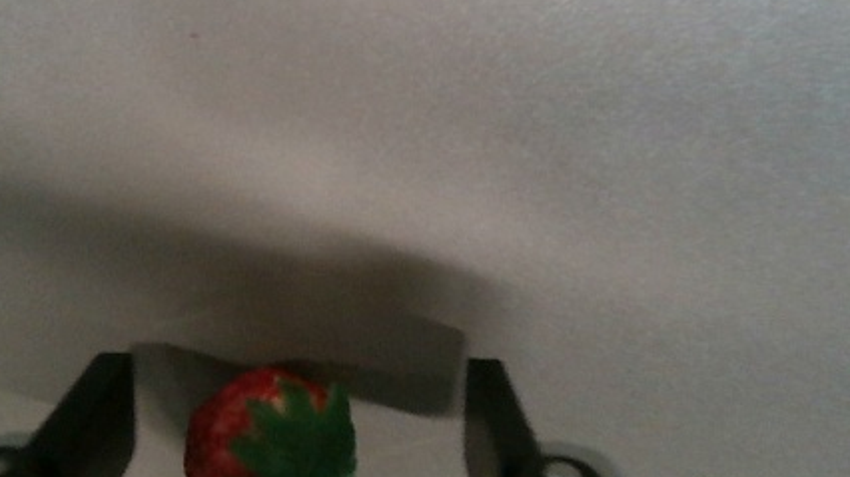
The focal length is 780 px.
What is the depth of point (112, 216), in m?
0.144
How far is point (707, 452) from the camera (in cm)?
16.2
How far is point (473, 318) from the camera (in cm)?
15.1
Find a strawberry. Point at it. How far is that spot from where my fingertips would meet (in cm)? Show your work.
Where the fingertips would meet: at (299, 418), depth ≈ 16.4 cm
Strawberry: at (272, 454), depth ≈ 14.1 cm
Forward = object depth - fingertip depth = 14.1 - 16.4 = -2.3 cm
Right of the fingertips ≈ -0.3 cm
Down from the fingertips ≈ -0.2 cm
Distance = √(forward² + right² + down²) = √((-2.3)² + (-0.3)² + (-0.2)²) = 2.3 cm
